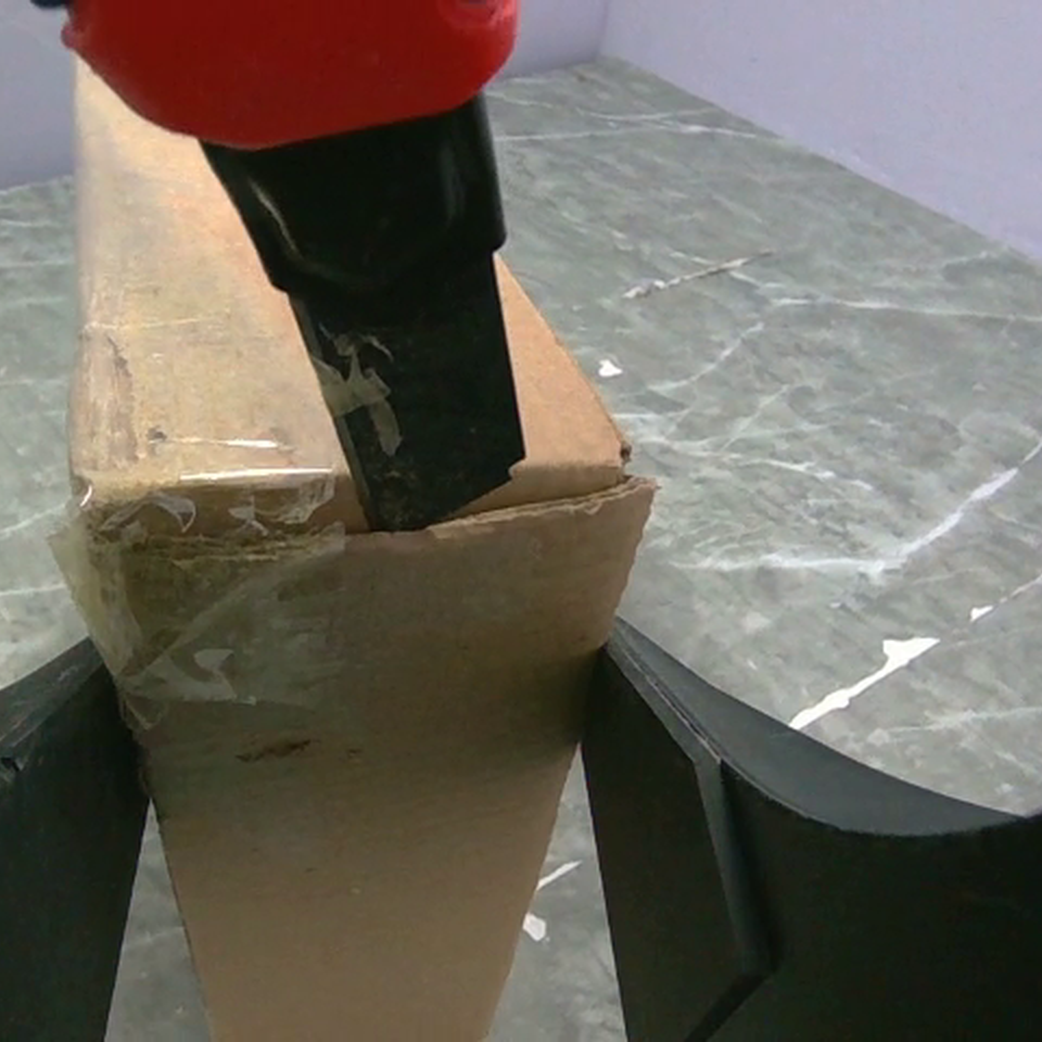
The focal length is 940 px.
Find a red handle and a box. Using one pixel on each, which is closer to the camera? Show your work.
Red handle: at (255, 74), depth ≈ 6.1 cm
Box: at (350, 663), depth ≈ 10.6 cm
Comparison: 6.1 < 10.6
Answer: red handle
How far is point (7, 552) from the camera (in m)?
0.346
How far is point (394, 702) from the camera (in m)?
0.112
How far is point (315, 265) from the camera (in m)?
0.076
